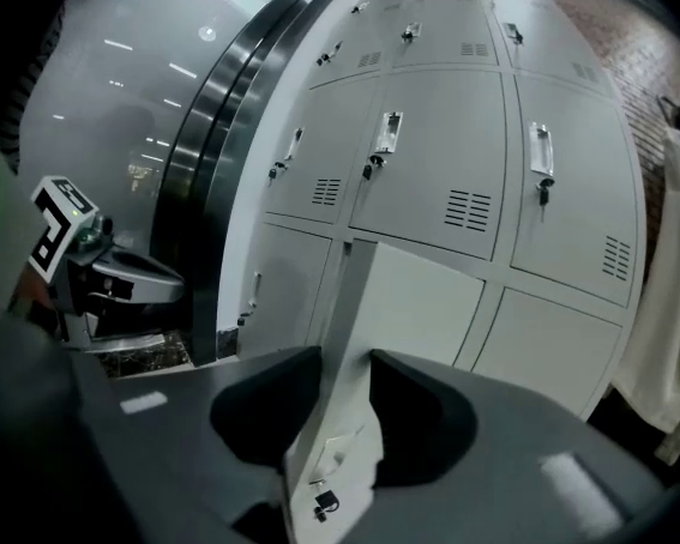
The estimated depth of the spot at pixel (245,204) from the camera is 48.1 centimeters.
Along the camera's viewing axis, the spot at pixel (487,338) is 22.3 centimeters out.
Measured in 3D, the distance from the spot at pixel (486,176) to the spot at pixel (371,217) is 21.4 centimeters.
From the look of it, the spot at pixel (262,163) is 47.3 centimeters from the camera.
The range from the camera to the spot at pixel (486,176) is 21.8 centimeters.
For the spot at pixel (371,217) versus the spot at pixel (326,138), the deeper object is the spot at pixel (326,138).
Relative to the camera, the spot at pixel (274,361) sits at a depth of 8.0 centimeters.
Going straight from the spot at pixel (262,163) to the spot at pixel (274,361) covers 57.6 centimeters.
